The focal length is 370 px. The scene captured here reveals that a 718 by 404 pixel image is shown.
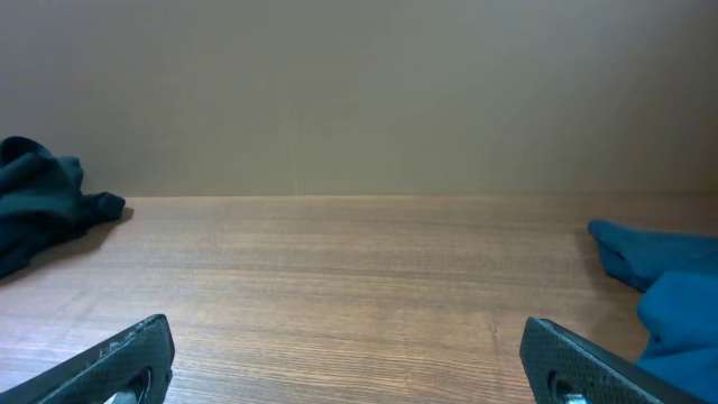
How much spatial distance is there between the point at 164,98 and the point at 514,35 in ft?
1.821

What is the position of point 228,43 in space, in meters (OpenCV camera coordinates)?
(-0.194, -0.241, 0.553)

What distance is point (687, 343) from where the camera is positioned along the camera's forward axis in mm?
247

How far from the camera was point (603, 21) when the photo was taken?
464 mm

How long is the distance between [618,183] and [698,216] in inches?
4.06

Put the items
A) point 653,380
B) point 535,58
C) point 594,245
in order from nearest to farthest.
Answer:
1. point 653,380
2. point 594,245
3. point 535,58

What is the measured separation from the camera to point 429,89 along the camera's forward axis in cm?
53.9

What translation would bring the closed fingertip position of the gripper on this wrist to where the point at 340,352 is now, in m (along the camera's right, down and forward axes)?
(-0.014, 0.104, 0.238)

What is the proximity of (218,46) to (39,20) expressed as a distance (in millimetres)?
303

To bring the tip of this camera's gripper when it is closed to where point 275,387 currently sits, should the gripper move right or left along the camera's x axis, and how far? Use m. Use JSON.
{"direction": "left", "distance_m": 0.067}

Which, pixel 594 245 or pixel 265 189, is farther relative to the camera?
pixel 265 189

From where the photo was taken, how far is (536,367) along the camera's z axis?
89 mm

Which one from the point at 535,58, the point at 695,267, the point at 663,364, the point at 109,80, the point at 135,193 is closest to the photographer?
the point at 663,364

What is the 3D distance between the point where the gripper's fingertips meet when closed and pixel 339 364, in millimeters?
252

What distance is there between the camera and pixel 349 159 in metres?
0.615

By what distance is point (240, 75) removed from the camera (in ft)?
1.883

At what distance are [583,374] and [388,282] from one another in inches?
13.88

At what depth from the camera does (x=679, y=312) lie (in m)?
0.266

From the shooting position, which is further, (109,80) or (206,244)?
(109,80)

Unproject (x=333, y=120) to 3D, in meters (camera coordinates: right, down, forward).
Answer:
(-0.035, -0.129, 0.586)

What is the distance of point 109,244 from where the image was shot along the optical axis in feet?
1.820

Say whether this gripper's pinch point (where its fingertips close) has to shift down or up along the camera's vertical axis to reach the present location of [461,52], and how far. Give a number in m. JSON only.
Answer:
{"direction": "up", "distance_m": 0.244}

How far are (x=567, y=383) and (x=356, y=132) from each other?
21.07 inches

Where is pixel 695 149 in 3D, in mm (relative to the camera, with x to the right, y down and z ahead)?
(492, -74, 522)

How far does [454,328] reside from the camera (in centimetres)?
34.9

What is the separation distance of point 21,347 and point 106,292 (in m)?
0.090

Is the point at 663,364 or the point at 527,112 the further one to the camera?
the point at 527,112
